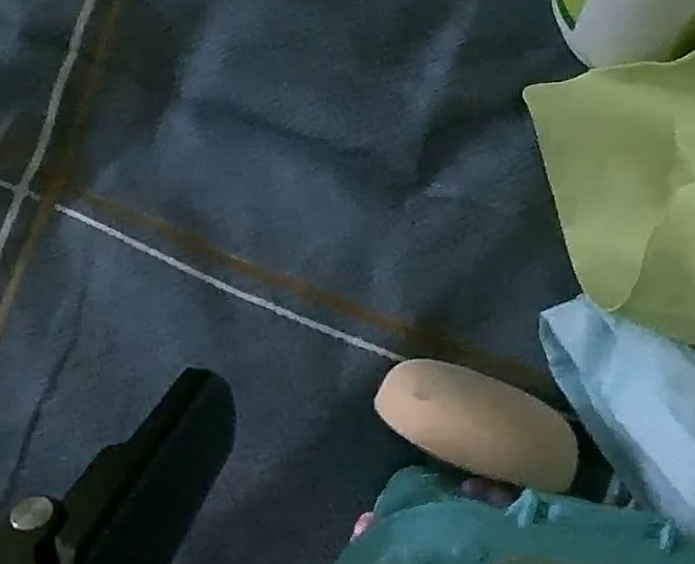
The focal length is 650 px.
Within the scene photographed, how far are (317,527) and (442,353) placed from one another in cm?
6.1

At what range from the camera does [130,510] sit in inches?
3.31

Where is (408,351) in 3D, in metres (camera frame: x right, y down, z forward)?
(0.016, 0.019, 0.174)

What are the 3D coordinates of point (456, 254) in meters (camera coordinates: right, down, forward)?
(0.030, -0.007, 0.176)

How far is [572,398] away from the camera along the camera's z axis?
0.161 meters

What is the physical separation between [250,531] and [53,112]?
140 millimetres

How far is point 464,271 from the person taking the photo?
0.176 metres

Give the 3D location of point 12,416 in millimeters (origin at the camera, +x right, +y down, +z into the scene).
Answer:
(-106, 44, 179)

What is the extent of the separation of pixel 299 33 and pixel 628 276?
119 millimetres

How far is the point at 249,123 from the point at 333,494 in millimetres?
108

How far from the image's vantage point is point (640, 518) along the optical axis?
101mm

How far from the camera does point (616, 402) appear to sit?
0.477 ft

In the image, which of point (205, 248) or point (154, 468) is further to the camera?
point (205, 248)

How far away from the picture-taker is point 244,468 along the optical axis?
0.572 ft

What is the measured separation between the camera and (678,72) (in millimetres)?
154

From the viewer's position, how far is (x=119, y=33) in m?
0.189

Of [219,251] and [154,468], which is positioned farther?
[219,251]

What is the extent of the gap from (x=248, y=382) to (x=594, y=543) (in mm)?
105

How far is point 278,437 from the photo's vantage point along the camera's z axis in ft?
0.572

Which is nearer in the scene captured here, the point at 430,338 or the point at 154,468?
the point at 154,468

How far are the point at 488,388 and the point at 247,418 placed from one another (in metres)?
0.067
